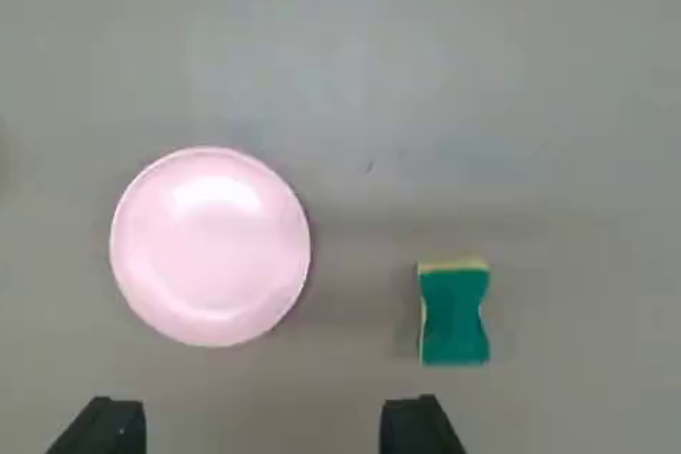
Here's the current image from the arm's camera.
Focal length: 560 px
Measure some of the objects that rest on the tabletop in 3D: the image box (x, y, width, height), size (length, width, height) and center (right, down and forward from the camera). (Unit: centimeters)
- pink plate: [110, 148, 200, 199], [19.5, 19.4, 1.9], [-13.0, 2.1, 55.2] cm

